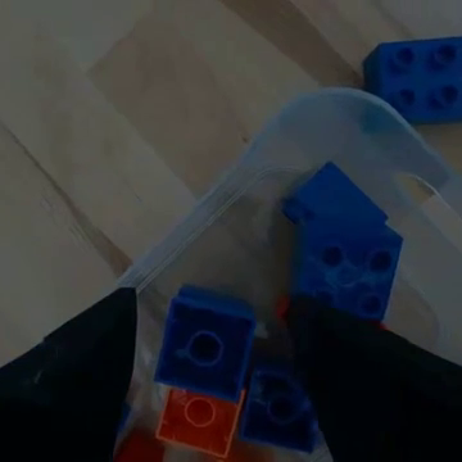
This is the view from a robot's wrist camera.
<question>What is the Euclidean distance from the gripper fingertips to the larger blue block at (452,78)? Report lengths in m. Roughly is fine.</question>
<answer>0.14</answer>
<question>The gripper should point straight at the orange brick at (198,417). How far must it move in each in-plane direction? Report lengths in m. Roughly is fine.</question>
<answer>left by 0.00 and down by 0.08</answer>
<question>What is the up/down distance the TCP must travel in the tool frame to align with the small blue block at (209,320)? Report lengths in m. Roughly is fine.</question>
<answer>down by 0.03</answer>
